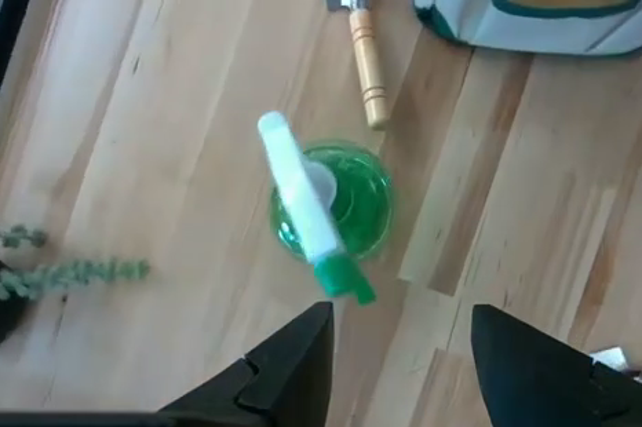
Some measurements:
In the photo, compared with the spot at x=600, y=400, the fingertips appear higher.
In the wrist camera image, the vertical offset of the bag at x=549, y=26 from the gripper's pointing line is 9.1cm up.
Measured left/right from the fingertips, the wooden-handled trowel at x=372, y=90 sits 0.3cm to the left.
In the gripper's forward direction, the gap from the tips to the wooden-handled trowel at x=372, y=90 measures 26.7cm.
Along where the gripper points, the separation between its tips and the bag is 19.5cm.
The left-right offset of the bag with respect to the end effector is 10.0cm to the right.
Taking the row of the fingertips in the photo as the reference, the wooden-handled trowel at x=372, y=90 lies above it.
